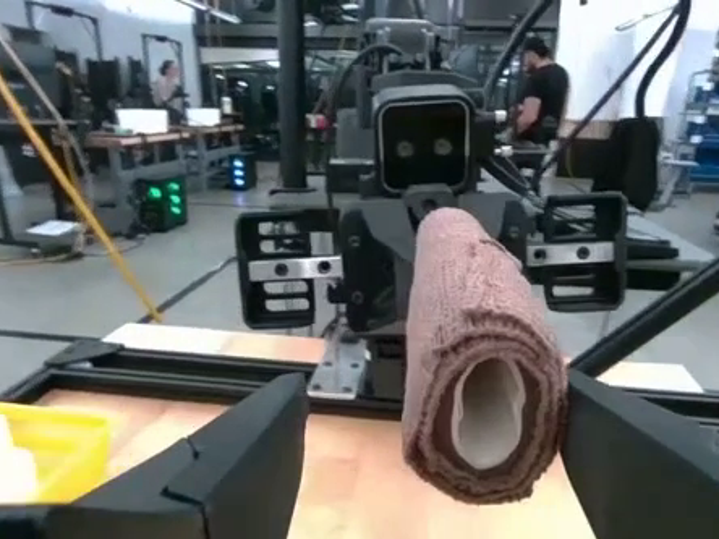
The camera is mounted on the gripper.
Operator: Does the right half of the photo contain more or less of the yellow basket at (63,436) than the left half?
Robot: less
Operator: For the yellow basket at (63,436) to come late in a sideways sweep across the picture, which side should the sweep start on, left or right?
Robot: right
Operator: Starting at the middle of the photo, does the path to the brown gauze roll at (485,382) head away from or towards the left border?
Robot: away from
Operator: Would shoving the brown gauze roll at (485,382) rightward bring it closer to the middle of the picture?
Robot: no
